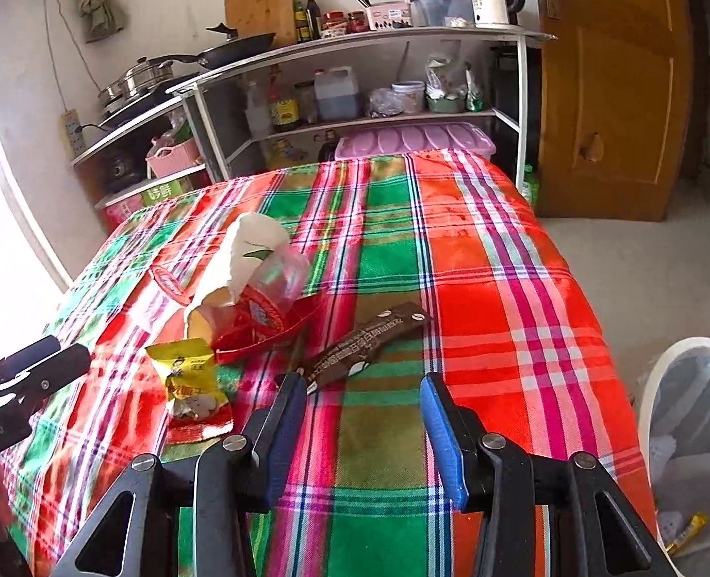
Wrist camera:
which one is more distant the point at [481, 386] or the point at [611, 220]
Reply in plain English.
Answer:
That would be the point at [611, 220].
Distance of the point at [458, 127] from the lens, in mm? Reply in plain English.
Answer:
The point at [458, 127] sits about 1042 mm away.
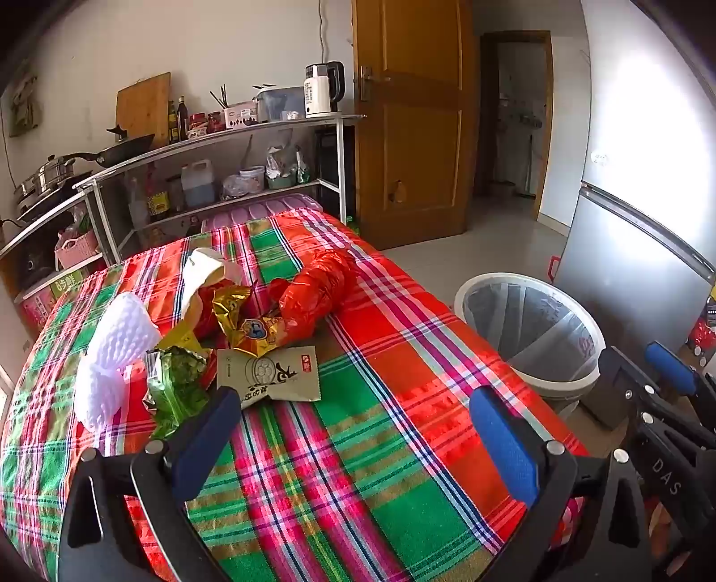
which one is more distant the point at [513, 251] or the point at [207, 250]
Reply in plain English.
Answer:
That would be the point at [513, 251].
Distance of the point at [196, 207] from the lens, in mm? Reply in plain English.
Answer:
The point at [196, 207] sits about 1063 mm away.
